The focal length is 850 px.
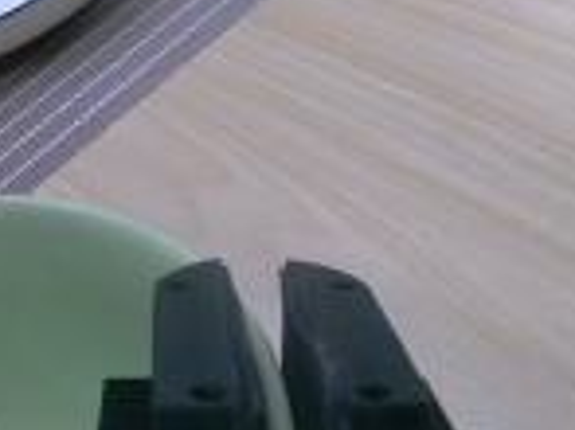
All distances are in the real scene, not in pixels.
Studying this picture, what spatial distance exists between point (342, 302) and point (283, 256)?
0.474 feet

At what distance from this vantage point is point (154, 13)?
1.101ft

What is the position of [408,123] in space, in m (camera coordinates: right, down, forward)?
(0.035, -0.027, 0.264)

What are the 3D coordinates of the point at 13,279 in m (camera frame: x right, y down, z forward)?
(-0.052, 0.012, 0.155)

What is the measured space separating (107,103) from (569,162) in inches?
6.12

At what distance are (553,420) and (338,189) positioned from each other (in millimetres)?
91

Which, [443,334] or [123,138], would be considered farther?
[123,138]

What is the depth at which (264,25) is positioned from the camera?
314 mm

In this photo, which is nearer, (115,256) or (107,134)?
(115,256)

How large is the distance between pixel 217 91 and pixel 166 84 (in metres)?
0.02

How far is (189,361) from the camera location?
81mm

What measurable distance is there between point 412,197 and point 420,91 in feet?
0.14

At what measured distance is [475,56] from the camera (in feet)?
0.91

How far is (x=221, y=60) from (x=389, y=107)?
69 millimetres

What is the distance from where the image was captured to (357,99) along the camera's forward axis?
0.906 ft

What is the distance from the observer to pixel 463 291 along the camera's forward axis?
0.22m

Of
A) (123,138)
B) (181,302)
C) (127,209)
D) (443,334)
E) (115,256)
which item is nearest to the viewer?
(181,302)

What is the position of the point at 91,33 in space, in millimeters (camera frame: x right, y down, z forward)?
(-78, -72, 337)

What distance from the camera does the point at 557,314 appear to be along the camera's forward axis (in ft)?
0.69

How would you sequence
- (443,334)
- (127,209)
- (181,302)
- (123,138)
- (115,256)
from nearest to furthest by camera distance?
(181,302) → (115,256) → (443,334) → (127,209) → (123,138)

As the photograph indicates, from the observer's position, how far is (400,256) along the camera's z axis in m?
0.23

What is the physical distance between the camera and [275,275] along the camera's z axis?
0.24m

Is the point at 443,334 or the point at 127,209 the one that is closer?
the point at 443,334
